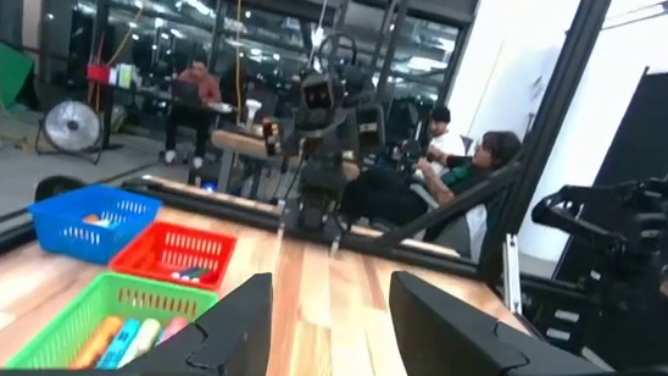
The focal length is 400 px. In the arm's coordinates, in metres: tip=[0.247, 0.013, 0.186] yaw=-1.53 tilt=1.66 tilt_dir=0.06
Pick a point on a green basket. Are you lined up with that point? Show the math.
Green basket: pixel (121, 294)
Going straight down, the gripper lands: below the picture
Gap right in the picture ≈ -0.155 m
Gap up in the picture ≈ 0.244 m
Picture right, in the arm's axes = (cos(yaw), sin(yaw)) = (cos(-1.53), sin(-1.53)) = (0.041, -0.999)
Picture up, in the arm's axes = (-sin(yaw), cos(yaw)) = (0.999, 0.041)
Move = gap right × picture right + gap up × picture up = -0.155 × (0.041, -0.999) + 0.244 × (0.999, 0.041) = (0.237, 0.165) m
Goal = tip + move = (0.247, 0.013) + (0.237, 0.165) = (0.484, 0.178) m
Distance to move = √(0.237² + 0.165²) = 0.289 m
Lined up (within 0.02 m)? 0.289 ≥ 0.02, so no
